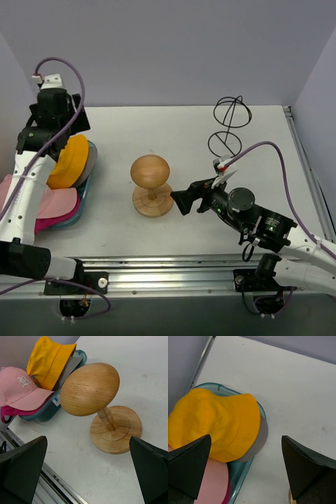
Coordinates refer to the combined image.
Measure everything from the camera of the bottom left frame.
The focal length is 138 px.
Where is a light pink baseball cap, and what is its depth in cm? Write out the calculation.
Location: (15, 388)
Edges: (9, 405), (30, 376)
Apparent size = sqrt((30 - 9)^2 + (405 - 376)^2) = 36 px
True size ≈ 14.2 cm
Depth = focal length * true size / apparent size = 138 * 14.2 / 36 = 54.4 cm
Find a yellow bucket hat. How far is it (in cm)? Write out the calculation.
Location: (48, 360)
Edges: (32, 350), (63, 368)
Apparent size = sqrt((63 - 32)^2 + (368 - 350)^2) = 36 px
True size ≈ 13.2 cm
Depth = focal length * true size / apparent size = 138 * 13.2 / 36 = 50.6 cm
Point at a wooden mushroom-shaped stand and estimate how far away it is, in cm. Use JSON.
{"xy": [89, 388], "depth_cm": 22.7}
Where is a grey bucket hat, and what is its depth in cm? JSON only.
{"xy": [68, 367], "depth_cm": 49.5}
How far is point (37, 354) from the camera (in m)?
0.493
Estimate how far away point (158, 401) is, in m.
0.414
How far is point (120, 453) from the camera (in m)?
0.382
